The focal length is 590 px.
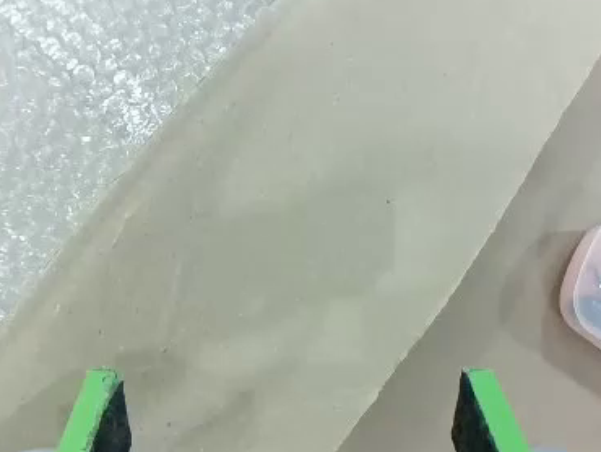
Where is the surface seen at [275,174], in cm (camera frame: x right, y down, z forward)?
(-0.7, -1.5, 16.8)

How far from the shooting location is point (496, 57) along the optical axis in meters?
0.211

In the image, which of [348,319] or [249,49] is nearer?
[249,49]

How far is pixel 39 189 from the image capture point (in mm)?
226

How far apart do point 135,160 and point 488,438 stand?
0.348 feet

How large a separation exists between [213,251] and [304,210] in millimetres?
32

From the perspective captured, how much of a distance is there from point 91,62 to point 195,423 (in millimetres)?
155

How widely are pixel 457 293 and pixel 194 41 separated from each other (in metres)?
0.163

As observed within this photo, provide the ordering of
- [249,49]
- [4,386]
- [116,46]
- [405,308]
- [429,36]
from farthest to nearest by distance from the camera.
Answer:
1. [116,46]
2. [405,308]
3. [429,36]
4. [249,49]
5. [4,386]

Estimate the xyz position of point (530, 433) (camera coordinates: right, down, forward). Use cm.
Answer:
(11.2, 10.2, 26.2)

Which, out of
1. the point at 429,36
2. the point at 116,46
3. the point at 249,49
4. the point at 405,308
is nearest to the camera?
the point at 249,49

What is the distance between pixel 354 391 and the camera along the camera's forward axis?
209 millimetres

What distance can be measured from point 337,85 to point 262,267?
0.192 ft

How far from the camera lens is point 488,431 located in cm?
11.0

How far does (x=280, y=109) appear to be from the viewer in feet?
0.536

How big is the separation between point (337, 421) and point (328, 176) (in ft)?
0.300

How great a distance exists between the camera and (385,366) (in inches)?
8.48

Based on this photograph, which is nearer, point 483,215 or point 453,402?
point 483,215

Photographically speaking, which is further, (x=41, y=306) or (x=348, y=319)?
(x=348, y=319)

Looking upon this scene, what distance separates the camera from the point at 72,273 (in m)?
0.140

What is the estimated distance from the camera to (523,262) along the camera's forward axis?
27.0cm

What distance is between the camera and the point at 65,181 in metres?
0.228

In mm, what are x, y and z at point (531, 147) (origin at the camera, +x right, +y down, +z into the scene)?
(98, -34, 237)
